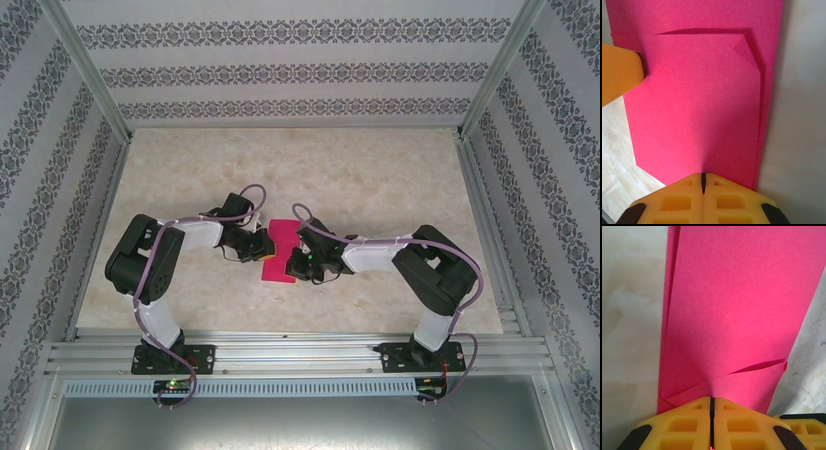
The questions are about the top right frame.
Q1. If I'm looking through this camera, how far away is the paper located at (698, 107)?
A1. 3.2 inches

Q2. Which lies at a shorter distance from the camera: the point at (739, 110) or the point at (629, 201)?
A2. the point at (739, 110)

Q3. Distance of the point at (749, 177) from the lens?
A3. 3.0 inches

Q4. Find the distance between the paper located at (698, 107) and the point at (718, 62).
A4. 0.9 inches

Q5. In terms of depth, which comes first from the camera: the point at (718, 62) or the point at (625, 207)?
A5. the point at (718, 62)

